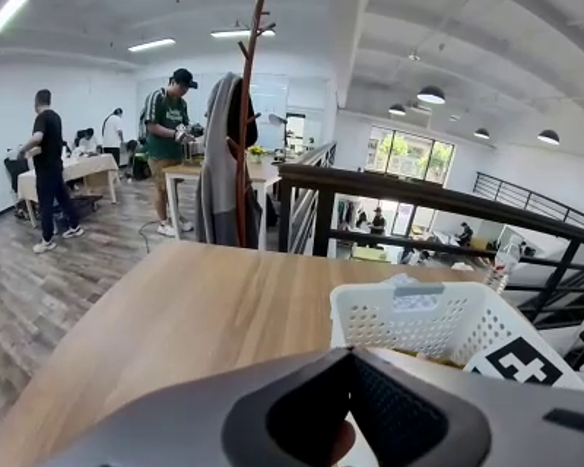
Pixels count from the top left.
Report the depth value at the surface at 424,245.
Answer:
82.1 centimeters
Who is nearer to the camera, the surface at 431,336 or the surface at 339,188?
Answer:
The surface at 431,336
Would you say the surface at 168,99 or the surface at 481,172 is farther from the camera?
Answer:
The surface at 481,172
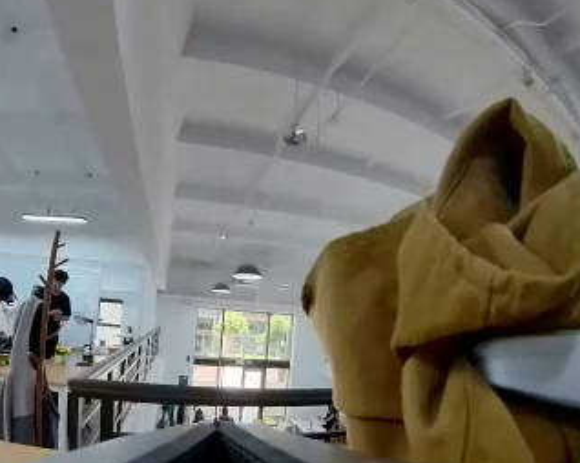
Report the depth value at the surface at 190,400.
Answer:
93.9 centimeters
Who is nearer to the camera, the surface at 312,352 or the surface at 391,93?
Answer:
The surface at 391,93
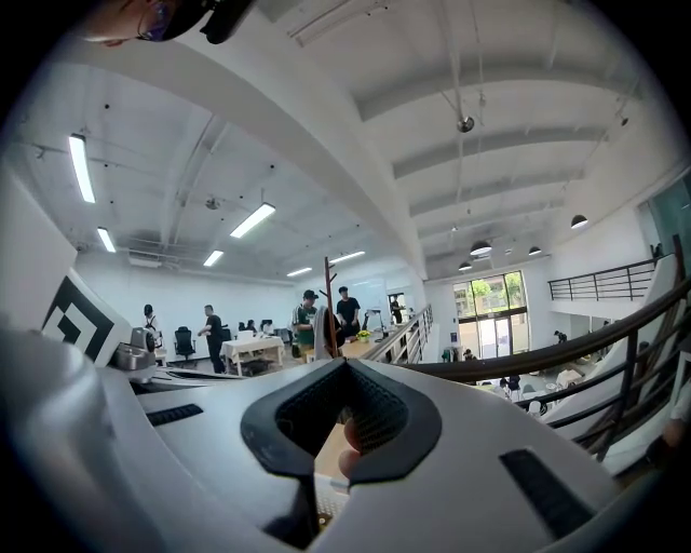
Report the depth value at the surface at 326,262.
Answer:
119.3 centimeters
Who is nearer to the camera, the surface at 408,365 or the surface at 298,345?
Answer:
The surface at 408,365
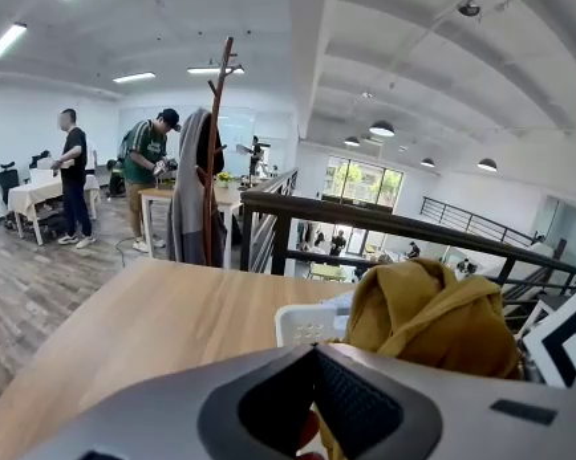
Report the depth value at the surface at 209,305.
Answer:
50.4 centimeters
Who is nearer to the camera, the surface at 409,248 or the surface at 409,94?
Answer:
The surface at 409,94
